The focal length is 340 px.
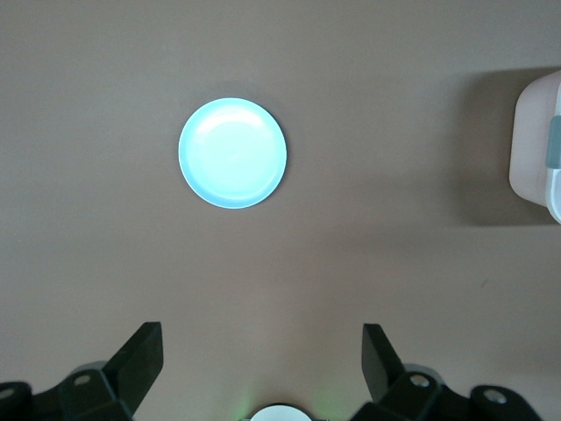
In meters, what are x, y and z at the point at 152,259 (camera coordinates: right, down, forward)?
(-0.247, 0.085, 0.643)

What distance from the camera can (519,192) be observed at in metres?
0.55

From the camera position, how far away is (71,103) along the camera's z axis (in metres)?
0.59

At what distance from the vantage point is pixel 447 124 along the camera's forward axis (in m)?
0.56

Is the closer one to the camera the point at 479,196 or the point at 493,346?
the point at 479,196

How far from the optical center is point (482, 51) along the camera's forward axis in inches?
20.93

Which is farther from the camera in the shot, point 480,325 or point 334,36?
point 480,325

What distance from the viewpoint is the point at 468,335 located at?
64.0 cm

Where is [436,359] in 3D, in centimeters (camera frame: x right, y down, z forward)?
(29.7, 28.2, 65.5)

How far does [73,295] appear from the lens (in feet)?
2.20

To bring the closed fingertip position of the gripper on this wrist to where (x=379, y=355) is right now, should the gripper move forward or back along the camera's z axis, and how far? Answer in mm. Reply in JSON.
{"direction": "back", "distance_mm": 42}

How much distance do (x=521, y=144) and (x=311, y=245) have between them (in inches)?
14.51

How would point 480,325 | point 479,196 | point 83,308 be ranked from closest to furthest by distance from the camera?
point 479,196 → point 480,325 → point 83,308

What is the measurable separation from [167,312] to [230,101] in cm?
41.9

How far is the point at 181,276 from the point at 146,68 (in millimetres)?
374

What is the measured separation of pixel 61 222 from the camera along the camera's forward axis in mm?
637

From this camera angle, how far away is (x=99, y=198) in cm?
62.3

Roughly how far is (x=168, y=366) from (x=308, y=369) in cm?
28.6

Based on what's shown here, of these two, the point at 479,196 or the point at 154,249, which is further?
the point at 154,249

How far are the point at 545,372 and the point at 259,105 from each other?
2.406 feet

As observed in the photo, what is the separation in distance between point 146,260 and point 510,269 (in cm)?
67.0

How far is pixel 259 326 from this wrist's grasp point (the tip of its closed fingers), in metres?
0.52

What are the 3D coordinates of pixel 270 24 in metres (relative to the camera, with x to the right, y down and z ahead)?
(-0.021, -0.304, 0.541)

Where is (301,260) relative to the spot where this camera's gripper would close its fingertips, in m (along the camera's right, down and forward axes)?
(0.045, 0.022, 0.461)

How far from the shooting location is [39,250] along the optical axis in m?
0.65

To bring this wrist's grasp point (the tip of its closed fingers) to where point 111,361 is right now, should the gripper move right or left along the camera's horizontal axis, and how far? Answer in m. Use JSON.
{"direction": "left", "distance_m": 0.049}

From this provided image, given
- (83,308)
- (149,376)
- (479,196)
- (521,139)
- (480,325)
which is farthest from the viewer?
(83,308)
